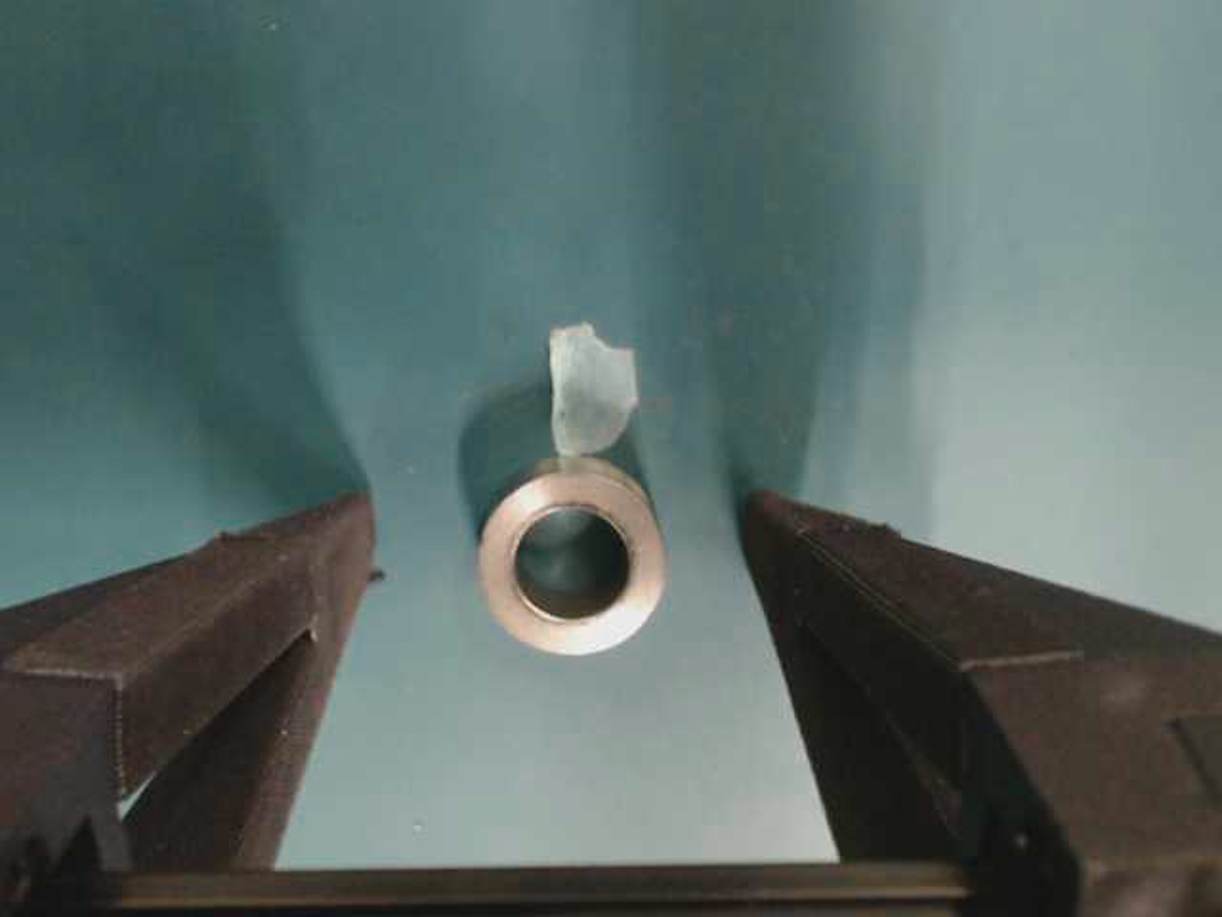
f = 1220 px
Measured across, the pale tape scrap comes to 1 cm.
The distance between the camera and the pale tape scrap comes out to 15 cm.
